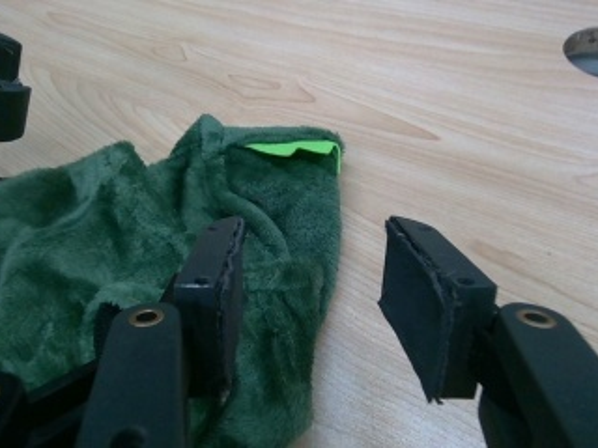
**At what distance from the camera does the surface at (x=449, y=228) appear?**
180 mm

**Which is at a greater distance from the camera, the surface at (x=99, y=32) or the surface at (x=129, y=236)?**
the surface at (x=99, y=32)

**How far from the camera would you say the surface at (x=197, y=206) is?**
186 mm

